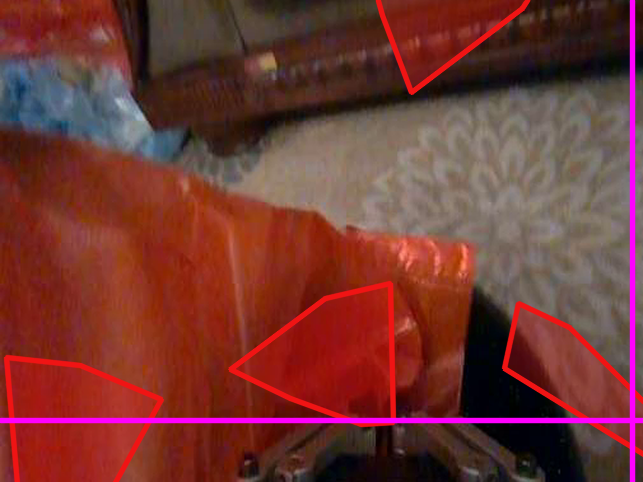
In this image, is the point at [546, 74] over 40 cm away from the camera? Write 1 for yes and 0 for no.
1
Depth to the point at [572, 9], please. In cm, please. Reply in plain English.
Somewhere near 49.5 cm.
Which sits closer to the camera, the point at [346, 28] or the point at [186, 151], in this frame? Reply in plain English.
The point at [346, 28] is in front.
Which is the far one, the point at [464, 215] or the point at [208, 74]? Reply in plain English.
The point at [208, 74] is further away.
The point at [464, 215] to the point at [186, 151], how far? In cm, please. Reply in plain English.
64.3 cm
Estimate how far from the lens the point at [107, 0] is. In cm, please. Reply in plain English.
Roughly 81.8 cm.
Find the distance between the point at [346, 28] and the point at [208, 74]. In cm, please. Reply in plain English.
roughly 26.1 cm
